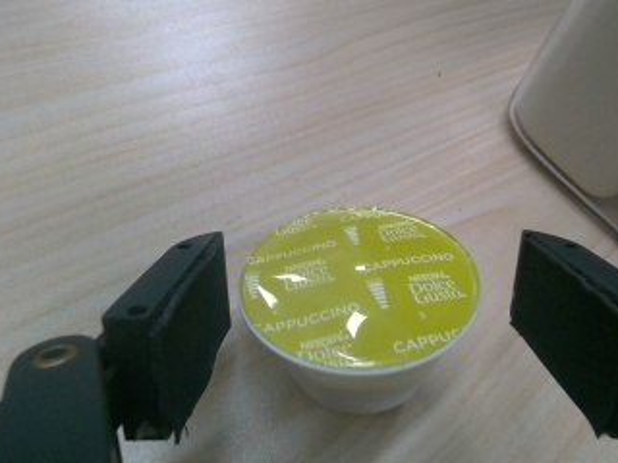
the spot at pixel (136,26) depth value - 19 cm
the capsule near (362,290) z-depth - 9 cm
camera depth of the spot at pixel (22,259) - 12 cm
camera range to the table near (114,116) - 16 cm
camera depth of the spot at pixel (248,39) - 19 cm
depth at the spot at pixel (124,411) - 7 cm
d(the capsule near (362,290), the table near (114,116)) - 12 cm
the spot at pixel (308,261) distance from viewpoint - 10 cm
